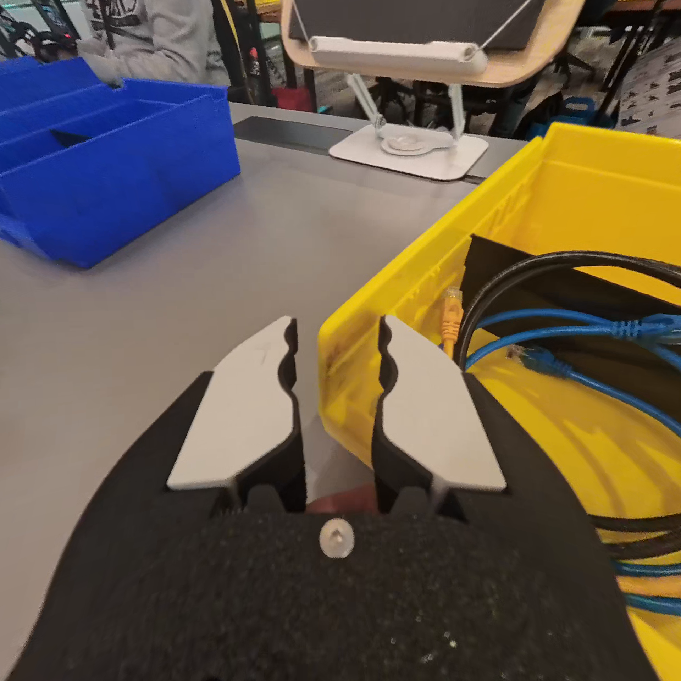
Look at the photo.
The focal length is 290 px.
What's the distance from my viewpoint to the yellow bin at pixel (575, 199)?

Close to 24.6 cm.

Which of these is closer to the viewer: pixel (487, 328) or pixel (236, 362)?

Pretty sure it's pixel (236, 362).

Report the depth value at the orange plug at pixel (452, 313).

Roughly 17.1 cm from the viewpoint.

the depth at pixel (547, 164)?

I'd estimate 24.5 cm.

camera to pixel (186, 372) distance pls

About 23.0 cm from the camera.

Please report the distance between the lens and pixel (631, 106).

About 152.5 cm from the camera.

Give me the direct distance from pixel (631, 106) to the yellow bin at pixel (575, 199).

Straight line: 217.4 cm.

Depth estimate for pixel (513, 626), please.

Looks like 4.0 cm.

